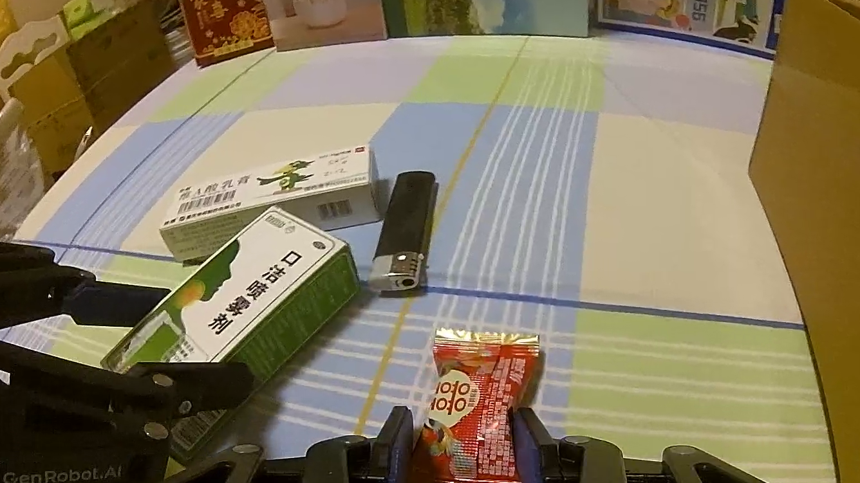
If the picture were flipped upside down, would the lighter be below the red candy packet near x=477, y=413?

yes

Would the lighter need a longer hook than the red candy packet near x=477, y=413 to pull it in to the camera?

yes

